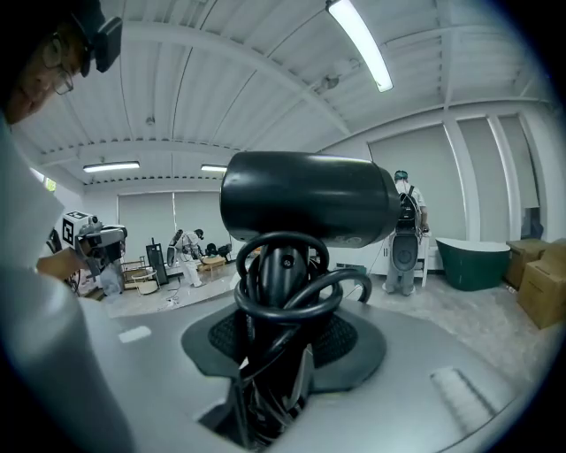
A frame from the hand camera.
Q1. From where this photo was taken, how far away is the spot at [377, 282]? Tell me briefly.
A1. 1.81 meters.

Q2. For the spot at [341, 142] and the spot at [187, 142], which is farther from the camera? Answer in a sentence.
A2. I think the spot at [341, 142].

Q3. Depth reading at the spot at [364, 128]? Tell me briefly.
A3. About 1.91 meters from the camera.

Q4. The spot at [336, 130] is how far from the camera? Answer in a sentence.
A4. I'd estimate 2.28 meters.

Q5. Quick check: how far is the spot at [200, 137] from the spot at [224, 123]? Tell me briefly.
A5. Roughly 0.57 meters.

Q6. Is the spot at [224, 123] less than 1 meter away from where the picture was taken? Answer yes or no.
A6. no

